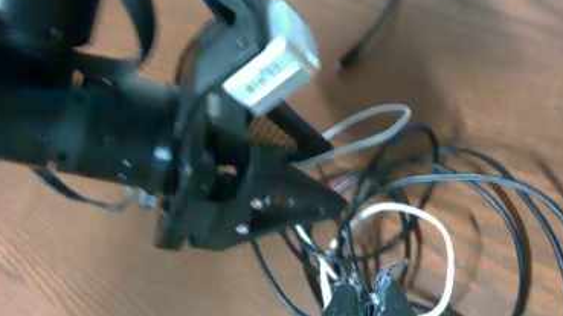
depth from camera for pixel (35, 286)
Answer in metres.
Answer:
Roughly 0.543 metres.
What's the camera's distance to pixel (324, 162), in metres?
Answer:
It's about 0.422 metres away.
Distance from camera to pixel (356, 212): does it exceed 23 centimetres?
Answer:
Yes
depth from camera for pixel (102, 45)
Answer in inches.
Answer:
Looks like 25.5 inches.
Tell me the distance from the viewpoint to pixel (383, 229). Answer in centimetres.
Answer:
Roughly 37.4 centimetres.
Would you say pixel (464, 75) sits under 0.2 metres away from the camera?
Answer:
No
